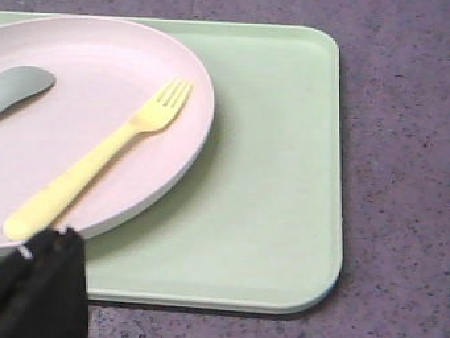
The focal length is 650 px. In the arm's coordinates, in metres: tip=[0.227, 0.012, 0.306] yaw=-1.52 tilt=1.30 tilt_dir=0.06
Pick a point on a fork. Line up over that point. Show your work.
Fork: at (159, 111)
Going straight down, the gripper lands: below the image
Error right in the image ≈ -0.077 m
Error up in the image ≈ 0.281 m
Image right, in the arm's axes = (cos(yaw), sin(yaw)) = (cos(-1.52), sin(-1.52)) = (0.051, -0.999)
Image up, in the arm's axes = (-sin(yaw), cos(yaw)) = (0.999, 0.051)
Move = error right · image right + error up · image up = -0.077 · (0.051, -0.999) + 0.281 · (0.999, 0.051) = (0.277, 0.091) m
Goal = tip + move = (0.227, 0.012) + (0.277, 0.091) = (0.504, 0.103) m
Length of the move = √(0.277² + 0.091²) = 0.292 m
Lined up already (within 0.02 m)? 0.292 ≥ 0.02, so no
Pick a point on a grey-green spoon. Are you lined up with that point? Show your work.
Grey-green spoon: at (9, 87)
Going straight down, the gripper lands: below the image
Error right in the image ≈ -0.182 m
Error up in the image ≈ 0.297 m
Image right, in the arm's axes = (cos(yaw), sin(yaw)) = (cos(-1.52), sin(-1.52)) = (0.051, -0.999)
Image up, in the arm's axes = (-sin(yaw), cos(yaw)) = (0.999, 0.051)
Move = error right · image right + error up · image up = -0.182 · (0.051, -0.999) + 0.297 · (0.999, 0.051) = (0.287, 0.197) m
Goal = tip + move = (0.227, 0.012) + (0.287, 0.197) = (0.514, 0.209) m
Length of the move = √(0.287² + 0.197²) = 0.348 m
Lined up (within 0.02 m)? 0.348 ≥ 0.02, so no
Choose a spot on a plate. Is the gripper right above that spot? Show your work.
Plate: at (108, 62)
Going straight down, the gripper lands: below the image
Error right in the image ≈ -0.122 m
Error up in the image ≈ 0.340 m
Image right, in the arm's axes = (cos(yaw), sin(yaw)) = (cos(-1.52), sin(-1.52)) = (0.051, -0.999)
Image up, in the arm's axes = (-sin(yaw), cos(yaw)) = (0.999, 0.051)
Move = error right · image right + error up · image up = -0.122 · (0.051, -0.999) + 0.340 · (0.999, 0.051) = (0.333, 0.139) m
Goal = tip + move = (0.227, 0.012) + (0.333, 0.139) = (0.560, 0.151) m
Length of the move = √(0.333² + 0.139²) = 0.361 m
Lined up (within 0.02 m)? 0.361 ≥ 0.02, so no
